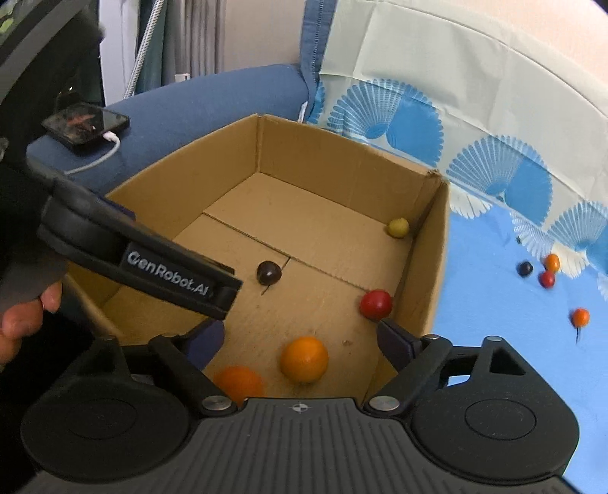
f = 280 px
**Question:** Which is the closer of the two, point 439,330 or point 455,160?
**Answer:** point 439,330

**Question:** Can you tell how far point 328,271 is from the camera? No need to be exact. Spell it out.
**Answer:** thirty-two centimetres

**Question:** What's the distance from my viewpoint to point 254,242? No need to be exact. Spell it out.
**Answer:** thirty-four centimetres

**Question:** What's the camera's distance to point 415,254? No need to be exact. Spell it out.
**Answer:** thirty-two centimetres

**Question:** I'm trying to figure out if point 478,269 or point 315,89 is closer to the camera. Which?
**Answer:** point 478,269

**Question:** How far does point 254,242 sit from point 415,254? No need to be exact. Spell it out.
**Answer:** nineteen centimetres

